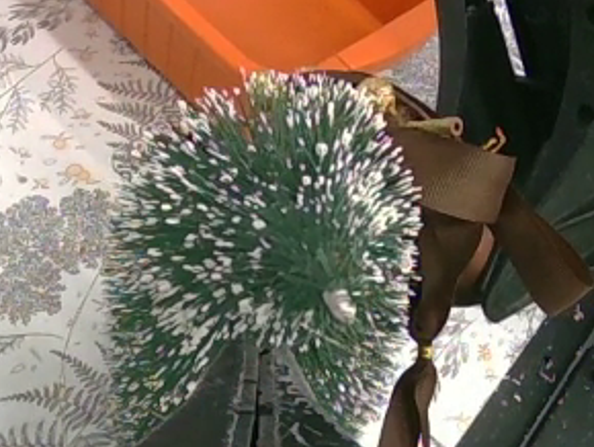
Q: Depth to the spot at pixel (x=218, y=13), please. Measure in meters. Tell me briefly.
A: Maybe 0.685 m.
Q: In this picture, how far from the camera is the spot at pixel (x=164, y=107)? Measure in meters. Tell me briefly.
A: The depth is 0.619 m.
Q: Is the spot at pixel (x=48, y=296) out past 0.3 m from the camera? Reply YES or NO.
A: YES
